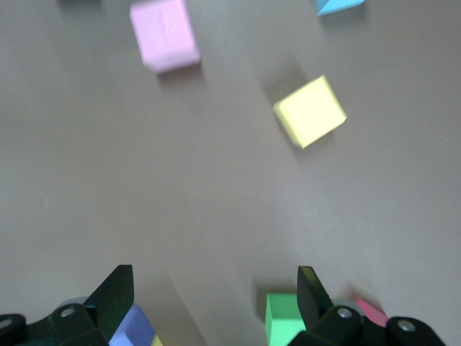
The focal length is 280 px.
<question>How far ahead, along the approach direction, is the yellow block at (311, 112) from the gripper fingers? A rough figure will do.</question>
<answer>183 millimeters</answer>
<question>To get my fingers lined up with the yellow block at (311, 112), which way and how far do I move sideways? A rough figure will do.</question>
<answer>Right 105 millimeters</answer>
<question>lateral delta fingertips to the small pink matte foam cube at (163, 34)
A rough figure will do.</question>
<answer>Left 70 millimeters</answer>
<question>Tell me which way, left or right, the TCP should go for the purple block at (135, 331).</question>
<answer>Left</answer>
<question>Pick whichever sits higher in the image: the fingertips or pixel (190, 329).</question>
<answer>The fingertips</answer>
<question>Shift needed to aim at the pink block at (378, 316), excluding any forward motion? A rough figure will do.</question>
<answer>Right 243 millimeters and down 186 millimeters</answer>
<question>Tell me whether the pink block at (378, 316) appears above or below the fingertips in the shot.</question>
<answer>Below</answer>
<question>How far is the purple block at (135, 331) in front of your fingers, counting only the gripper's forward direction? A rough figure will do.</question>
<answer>246 millimeters</answer>
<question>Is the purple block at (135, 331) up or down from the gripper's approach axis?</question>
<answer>Down</answer>
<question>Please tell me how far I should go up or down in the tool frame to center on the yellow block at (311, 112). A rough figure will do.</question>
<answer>Up 124 millimeters</answer>
